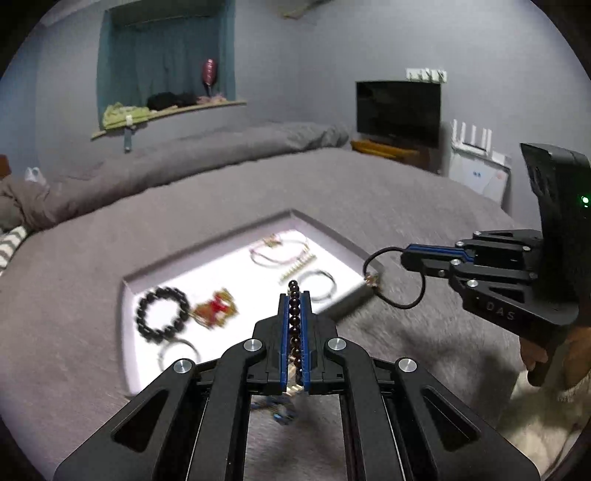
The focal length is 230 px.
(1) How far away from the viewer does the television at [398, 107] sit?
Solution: 1.224 metres.
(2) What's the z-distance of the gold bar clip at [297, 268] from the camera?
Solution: 0.298 metres.
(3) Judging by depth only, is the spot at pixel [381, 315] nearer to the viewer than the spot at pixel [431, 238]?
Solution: Yes.
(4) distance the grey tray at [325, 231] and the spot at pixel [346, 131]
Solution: 0.951 metres.
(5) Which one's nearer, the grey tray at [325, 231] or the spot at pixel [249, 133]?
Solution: The grey tray at [325, 231].
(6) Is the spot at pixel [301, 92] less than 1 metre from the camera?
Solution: No.
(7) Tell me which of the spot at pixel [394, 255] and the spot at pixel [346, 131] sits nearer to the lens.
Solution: The spot at pixel [394, 255].
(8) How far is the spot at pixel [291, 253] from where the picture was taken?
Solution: 0.326 metres.
